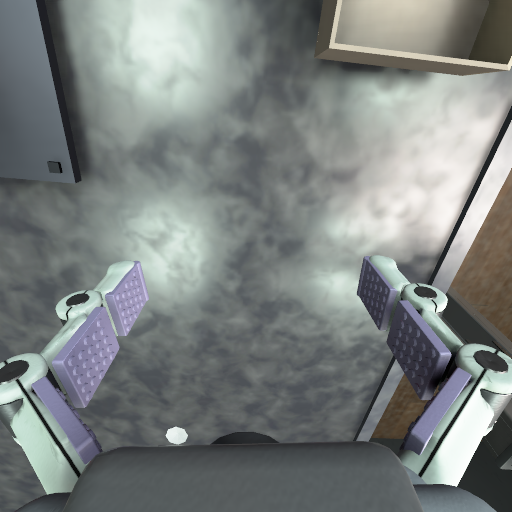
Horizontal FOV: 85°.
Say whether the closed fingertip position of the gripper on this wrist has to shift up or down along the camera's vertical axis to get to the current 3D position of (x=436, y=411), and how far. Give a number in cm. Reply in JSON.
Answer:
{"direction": "down", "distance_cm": 2.7}

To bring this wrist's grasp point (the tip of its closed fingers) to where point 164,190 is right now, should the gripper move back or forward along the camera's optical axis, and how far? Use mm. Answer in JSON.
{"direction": "forward", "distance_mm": 168}

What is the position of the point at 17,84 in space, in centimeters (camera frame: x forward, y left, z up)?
(23.9, 20.4, 14.7)

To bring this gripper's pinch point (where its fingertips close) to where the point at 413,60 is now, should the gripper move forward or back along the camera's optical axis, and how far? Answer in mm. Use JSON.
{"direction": "forward", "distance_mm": 59}

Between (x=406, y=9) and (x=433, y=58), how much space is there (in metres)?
0.059

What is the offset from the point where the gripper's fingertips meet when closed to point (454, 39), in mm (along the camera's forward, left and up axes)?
(85, -161, 184)

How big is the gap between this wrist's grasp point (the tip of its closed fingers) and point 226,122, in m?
0.199

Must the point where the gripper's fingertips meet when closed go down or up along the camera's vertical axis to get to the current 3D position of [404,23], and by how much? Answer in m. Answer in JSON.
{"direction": "up", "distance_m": 0.193}

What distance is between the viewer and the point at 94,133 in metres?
0.279

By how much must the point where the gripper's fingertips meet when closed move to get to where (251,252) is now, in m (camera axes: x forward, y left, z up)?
(0.209, 0.004, 0.015)

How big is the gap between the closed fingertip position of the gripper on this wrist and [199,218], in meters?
0.203

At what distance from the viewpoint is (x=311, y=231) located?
33.6 centimetres

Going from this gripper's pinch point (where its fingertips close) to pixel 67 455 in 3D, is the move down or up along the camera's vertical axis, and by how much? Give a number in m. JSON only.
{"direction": "down", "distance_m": 0.034}

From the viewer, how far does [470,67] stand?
20.1cm

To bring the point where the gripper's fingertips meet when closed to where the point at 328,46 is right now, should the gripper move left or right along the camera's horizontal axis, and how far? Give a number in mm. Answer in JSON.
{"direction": "right", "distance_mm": 51}

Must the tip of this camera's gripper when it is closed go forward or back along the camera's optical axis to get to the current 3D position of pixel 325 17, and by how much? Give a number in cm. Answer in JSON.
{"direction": "forward", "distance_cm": 6.4}

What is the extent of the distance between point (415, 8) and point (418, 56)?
5.9cm

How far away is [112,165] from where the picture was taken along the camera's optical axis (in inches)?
11.58

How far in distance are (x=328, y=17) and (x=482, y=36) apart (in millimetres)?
129

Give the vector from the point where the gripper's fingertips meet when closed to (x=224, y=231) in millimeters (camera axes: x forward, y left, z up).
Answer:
(194, 36, 40)
